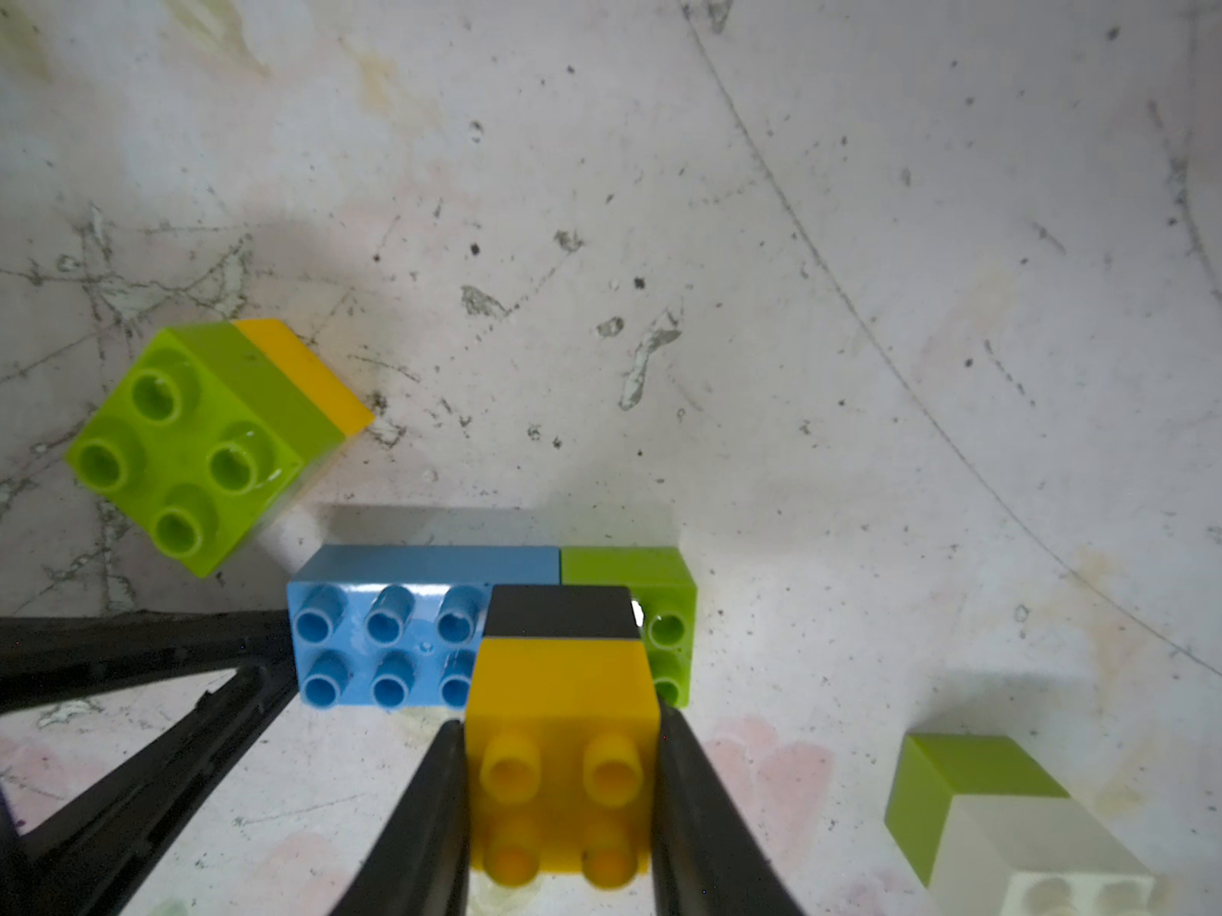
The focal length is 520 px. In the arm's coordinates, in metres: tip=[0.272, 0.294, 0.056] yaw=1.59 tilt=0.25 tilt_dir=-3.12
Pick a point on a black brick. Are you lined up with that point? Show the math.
Black brick: at (559, 612)
Going straight down, the gripper lands at: (555, 748)
Error right in the picture ≈ 0.001 m
Error up in the picture ≈ 0.018 m
Picture right, in the arm's axes = (cos(yaw), sin(yaw)) = (cos(1.59), sin(1.59)) = (-0.019, 1.000)
Picture up, in the arm's axes = (-sin(yaw), cos(yaw)) = (-1.000, -0.019)
Move = error right × picture right + error up × picture up = 0.001 × (-0.019, 1.000) + 0.018 × (-1.000, -0.019) = (-0.018, 0.001) m
Goal = tip + move = (0.272, 0.294) + (-0.018, 0.001) = (0.254, 0.295) m
Distance to move = √((-0.018)² + 0.001²) = 0.018 m
Lined up (within 0.02 m)? 0.018 < 0.02, so yes
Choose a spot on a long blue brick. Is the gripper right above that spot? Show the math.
Long blue brick: at (397, 629)
Going straight down, the gripper lands at: (555, 748)
Error right in the picture ≈ -0.037 m
Error up in the picture ≈ 0.006 m
Picture right, in the arm's axes = (cos(yaw), sin(yaw)) = (cos(1.59), sin(1.59)) = (-0.019, 1.000)
Picture up, in the arm's axes = (-sin(yaw), cos(yaw)) = (-1.000, -0.019)
Move = error right × picture right + error up × picture up = -0.037 × (-0.019, 1.000) + 0.006 × (-1.000, -0.019) = (-0.005, -0.037) m
Goal = tip + move = (0.272, 0.294) + (-0.005, -0.037) = (0.267, 0.257) m
Distance to move = √((-0.005)² + (-0.037)²) = 0.037 m
Lined up (within 0.02 m)? 0.037 ≥ 0.02, so no
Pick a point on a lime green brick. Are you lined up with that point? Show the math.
Lime green brick: at (666, 606)
Going straight down, the gripper lands at: (555, 748)
Error right in the picture ≈ 0.026 m
Error up in the picture ≈ 0.011 m
Picture right, in the arm's axes = (cos(yaw), sin(yaw)) = (cos(1.59), sin(1.59)) = (-0.019, 1.000)
Picture up, in the arm's axes = (-sin(yaw), cos(yaw)) = (-1.000, -0.019)
Move = error right × picture right + error up × picture up = 0.026 × (-0.019, 1.000) + 0.011 × (-1.000, -0.019) = (-0.011, 0.026) m
Goal = tip + move = (0.272, 0.294) + (-0.011, 0.026) = (0.261, 0.320) m
Distance to move = √((-0.011)² + 0.026²) = 0.028 m
Lined up (within 0.02 m)? 0.028 ≥ 0.02, so no
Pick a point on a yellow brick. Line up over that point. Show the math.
Yellow brick: at (565, 692)
Going straight down, the gripper lands at: (555, 748)
Error right in the picture ≈ 0.001 m
Error up in the picture ≈ 0.015 m
Picture right, in the arm's axes = (cos(yaw), sin(yaw)) = (cos(1.59), sin(1.59)) = (-0.019, 1.000)
Picture up, in the arm's axes = (-sin(yaw), cos(yaw)) = (-1.000, -0.019)
Move = error right × picture right + error up × picture up = 0.001 × (-0.019, 1.000) + 0.015 × (-1.000, -0.019) = (-0.015, 0.001) m
Goal = tip + move = (0.272, 0.294) + (-0.015, 0.001) = (0.257, 0.295) m
Distance to move = √((-0.015)² + 0.001²) = 0.015 m
Lined up before the move (within 0.02 m)? 0.015 < 0.02, so yes
